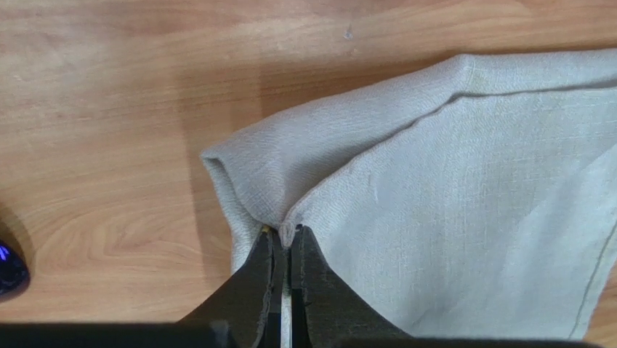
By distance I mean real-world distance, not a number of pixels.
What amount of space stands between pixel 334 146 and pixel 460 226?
0.311 ft

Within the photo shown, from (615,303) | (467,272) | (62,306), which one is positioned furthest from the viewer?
(615,303)

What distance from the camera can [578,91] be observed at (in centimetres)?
22.0

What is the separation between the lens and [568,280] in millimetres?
289

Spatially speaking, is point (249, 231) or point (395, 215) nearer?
point (249, 231)

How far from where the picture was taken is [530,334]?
30.5 cm

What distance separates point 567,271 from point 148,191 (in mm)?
245

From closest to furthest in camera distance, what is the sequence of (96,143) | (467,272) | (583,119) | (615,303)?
(96,143) < (583,119) < (467,272) < (615,303)

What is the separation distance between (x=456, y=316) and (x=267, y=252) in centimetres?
19.8

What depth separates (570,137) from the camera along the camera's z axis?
0.233m

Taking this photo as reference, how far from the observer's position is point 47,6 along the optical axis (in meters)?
0.150

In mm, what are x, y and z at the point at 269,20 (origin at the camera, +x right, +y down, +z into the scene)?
(-15, -56, 172)

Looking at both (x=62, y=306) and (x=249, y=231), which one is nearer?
(x=249, y=231)

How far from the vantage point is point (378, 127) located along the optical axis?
0.192 m

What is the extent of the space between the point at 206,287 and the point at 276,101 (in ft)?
0.314

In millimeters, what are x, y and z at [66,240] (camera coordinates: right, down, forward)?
(-100, 27, 190)

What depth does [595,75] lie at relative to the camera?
22.0 centimetres

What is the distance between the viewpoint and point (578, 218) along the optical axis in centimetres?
26.5

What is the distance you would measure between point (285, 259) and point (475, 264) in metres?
0.177

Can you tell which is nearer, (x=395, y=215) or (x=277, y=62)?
(x=277, y=62)

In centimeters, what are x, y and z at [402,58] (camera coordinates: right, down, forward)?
(3.8, -4.7, 19.4)

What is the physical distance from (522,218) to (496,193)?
0.027 metres

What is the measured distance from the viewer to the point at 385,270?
0.238 meters
